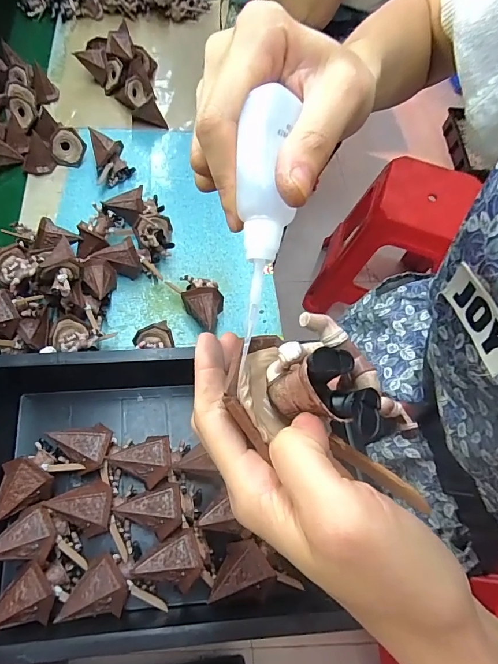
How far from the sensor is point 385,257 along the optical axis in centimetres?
166.0

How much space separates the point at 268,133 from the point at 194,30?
3.331ft

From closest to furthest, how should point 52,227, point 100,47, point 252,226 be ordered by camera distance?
point 252,226
point 52,227
point 100,47

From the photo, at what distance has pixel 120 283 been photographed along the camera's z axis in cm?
61.3

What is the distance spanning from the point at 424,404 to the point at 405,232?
911 millimetres

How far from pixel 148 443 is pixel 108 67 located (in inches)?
30.02

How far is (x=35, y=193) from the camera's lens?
0.652 metres

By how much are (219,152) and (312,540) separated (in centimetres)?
15.2

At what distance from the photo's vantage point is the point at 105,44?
2.571 feet

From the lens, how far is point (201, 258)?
671 millimetres

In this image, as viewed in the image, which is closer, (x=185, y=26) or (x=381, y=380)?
(x=381, y=380)

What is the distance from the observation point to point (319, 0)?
545mm

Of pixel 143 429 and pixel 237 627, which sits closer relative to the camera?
pixel 237 627

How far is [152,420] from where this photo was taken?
0.517m

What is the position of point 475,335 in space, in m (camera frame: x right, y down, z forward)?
(0.134, 0.004, 0.264)

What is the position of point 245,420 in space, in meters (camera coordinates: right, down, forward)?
(-0.003, 0.039, 0.165)

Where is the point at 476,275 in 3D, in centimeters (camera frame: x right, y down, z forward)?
(12.9, -3.1, 25.5)

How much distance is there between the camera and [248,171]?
164mm

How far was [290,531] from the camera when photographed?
5.40 inches

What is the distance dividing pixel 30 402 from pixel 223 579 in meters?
0.338

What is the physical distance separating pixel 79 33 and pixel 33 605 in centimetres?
107.4

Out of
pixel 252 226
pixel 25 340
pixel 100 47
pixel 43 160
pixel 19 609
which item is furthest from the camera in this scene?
pixel 100 47

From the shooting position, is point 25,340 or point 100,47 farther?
point 100,47
